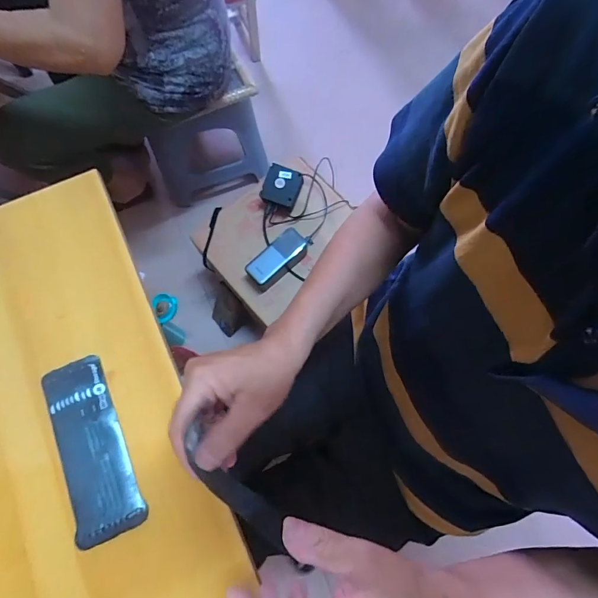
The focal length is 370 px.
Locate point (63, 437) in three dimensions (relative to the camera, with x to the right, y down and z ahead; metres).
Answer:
(-0.279, 0.164, 0.442)

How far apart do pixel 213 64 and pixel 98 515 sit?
729 mm

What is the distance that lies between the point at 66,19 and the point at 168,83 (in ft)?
0.823

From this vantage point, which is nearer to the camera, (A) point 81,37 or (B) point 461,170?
(B) point 461,170

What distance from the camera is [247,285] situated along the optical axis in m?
0.775

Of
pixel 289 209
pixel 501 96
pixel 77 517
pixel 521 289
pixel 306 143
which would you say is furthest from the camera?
pixel 306 143

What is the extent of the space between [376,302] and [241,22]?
1179 millimetres

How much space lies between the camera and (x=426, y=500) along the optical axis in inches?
18.94

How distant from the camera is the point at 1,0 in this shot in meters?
0.774

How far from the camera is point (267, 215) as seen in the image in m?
0.817

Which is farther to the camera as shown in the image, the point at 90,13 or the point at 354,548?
the point at 90,13

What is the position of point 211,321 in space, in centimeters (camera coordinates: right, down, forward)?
(-23.4, 6.0, 100.3)

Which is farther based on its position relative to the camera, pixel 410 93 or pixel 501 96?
pixel 410 93

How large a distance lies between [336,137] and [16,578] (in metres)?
2.113

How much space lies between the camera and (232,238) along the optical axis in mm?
813

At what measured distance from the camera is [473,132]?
242 millimetres

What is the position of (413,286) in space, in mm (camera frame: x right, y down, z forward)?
(111, -12, 363)

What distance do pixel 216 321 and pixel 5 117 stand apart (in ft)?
1.916

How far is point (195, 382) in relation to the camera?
29.2 centimetres

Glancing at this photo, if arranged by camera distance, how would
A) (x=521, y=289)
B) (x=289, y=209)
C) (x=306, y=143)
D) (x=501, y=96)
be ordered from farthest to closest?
(x=306, y=143) → (x=289, y=209) → (x=521, y=289) → (x=501, y=96)

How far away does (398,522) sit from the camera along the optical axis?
1.620 ft

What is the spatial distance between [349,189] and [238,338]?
157.0cm

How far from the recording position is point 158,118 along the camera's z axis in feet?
2.361
